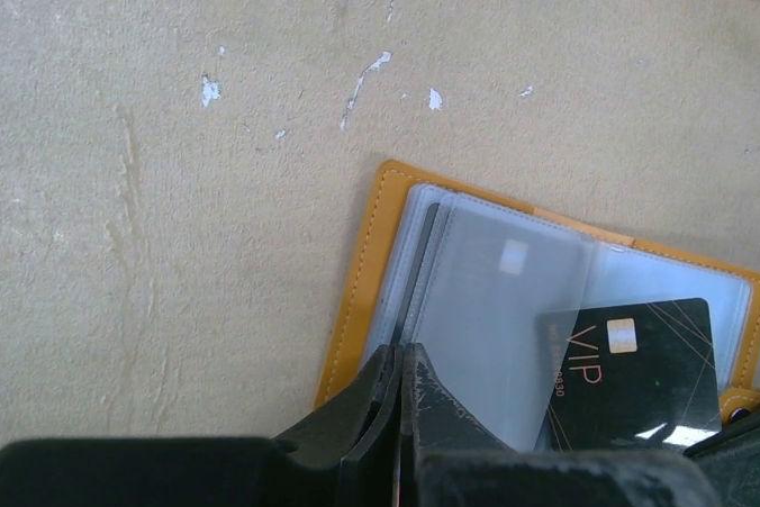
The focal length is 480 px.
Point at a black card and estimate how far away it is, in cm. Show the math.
Location: (633, 399)
Edge pixels: (555, 388), (714, 372)
Apparent span = √((714 − 555)² + (388 − 372)²) = 160 px
Real span ≈ 5.4 cm
Depth = focal length × real span ÷ apparent span = 480 × 5.4 ÷ 160 = 16.2 cm
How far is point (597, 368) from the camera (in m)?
0.167
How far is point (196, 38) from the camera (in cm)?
13.9
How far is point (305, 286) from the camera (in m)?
0.154
